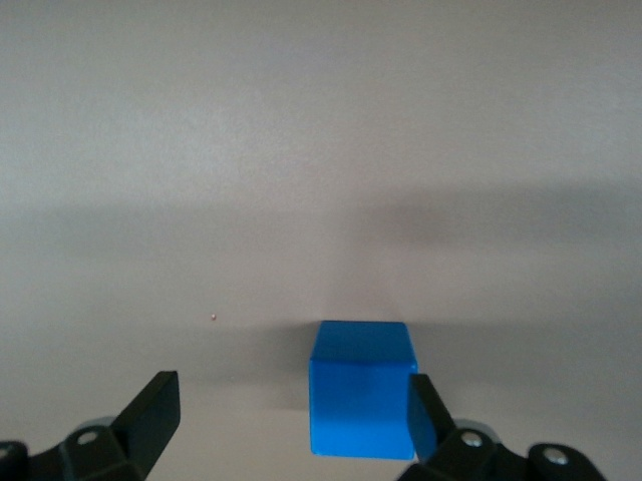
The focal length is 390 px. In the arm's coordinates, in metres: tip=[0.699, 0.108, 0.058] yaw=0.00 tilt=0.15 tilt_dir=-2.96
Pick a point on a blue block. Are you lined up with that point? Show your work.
Blue block: pixel (362, 361)
Spot straight below the gripper: (302, 371)
Error right in the picture: about 0.027 m
Error up in the picture: about 0.006 m
Picture right, in the arm's axes = (cos(yaw), sin(yaw)) = (cos(0.00), sin(0.00)) = (1.000, 0.000)
Picture up, in the arm's axes = (-sin(yaw), cos(yaw)) = (0.000, 1.000)
Move = error right * picture right + error up * picture up = 0.027 * (1.000, 0.000) + 0.006 * (0.000, 1.000) = (0.027, 0.006) m
New position = tip + move = (0.699, 0.108) + (0.027, 0.006) = (0.726, 0.114) m
Distance to move = sqrt(0.027^2 + 0.006^2) = 0.028 m
Lined up (within 0.02 m)? 0.028 >= 0.02, so no
